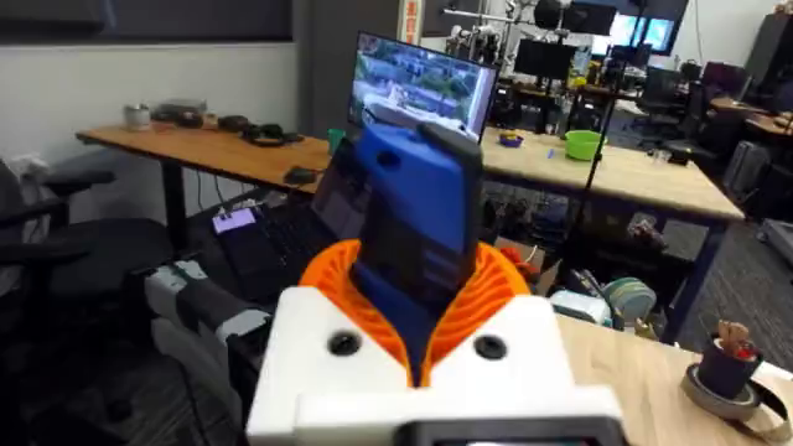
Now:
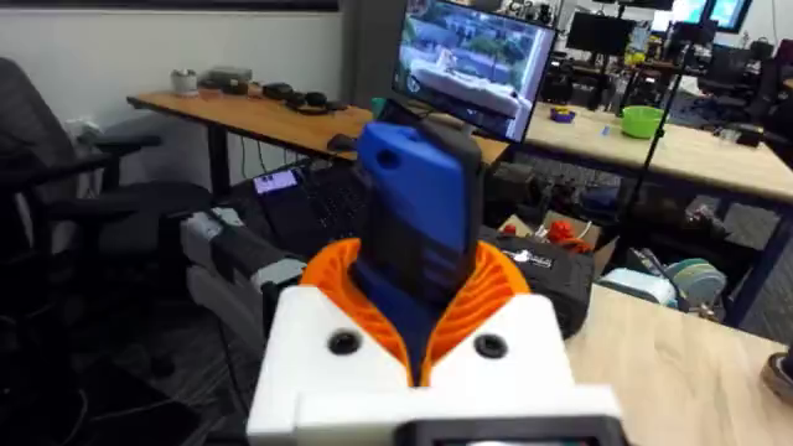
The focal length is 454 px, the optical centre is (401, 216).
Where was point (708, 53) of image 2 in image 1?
[643, 75]
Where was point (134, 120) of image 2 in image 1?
[83, 157]
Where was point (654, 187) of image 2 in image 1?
[597, 206]
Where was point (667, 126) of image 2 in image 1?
[606, 149]
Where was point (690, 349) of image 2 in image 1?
[622, 365]
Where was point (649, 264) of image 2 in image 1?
[588, 285]
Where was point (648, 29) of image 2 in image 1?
[589, 53]
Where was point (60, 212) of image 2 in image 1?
[9, 258]
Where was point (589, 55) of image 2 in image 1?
[534, 79]
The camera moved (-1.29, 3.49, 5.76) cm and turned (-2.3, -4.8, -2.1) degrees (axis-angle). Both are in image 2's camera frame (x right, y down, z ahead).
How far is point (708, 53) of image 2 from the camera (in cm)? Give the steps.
Match in image 1: (643, 75)
Lens distortion: small
With the camera's turn undone = (643, 75) rotated by (2.3, 4.8, 2.1) degrees = (704, 57)
Parallax in x = 704 − 708 = -4 px, too small to triangulate
Depth ≈ 569.9 cm
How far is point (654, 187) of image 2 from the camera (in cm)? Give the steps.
Match in image 1: (597, 206)
Lens distortion: small
With the camera's turn undone = (597, 206) rotated by (2.3, 4.8, 2.1) degrees = (645, 195)
Parallax in x = 645 − 654 = -9 px, too small to triangulate
Depth ≈ 257.4 cm
